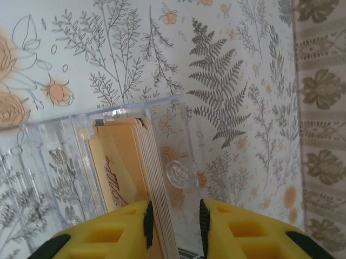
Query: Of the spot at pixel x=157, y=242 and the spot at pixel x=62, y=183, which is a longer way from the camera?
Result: the spot at pixel x=62, y=183
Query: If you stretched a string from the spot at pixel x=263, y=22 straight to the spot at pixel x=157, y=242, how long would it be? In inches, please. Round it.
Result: approximately 12 inches
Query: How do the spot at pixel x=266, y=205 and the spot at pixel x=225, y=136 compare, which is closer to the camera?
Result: the spot at pixel x=225, y=136
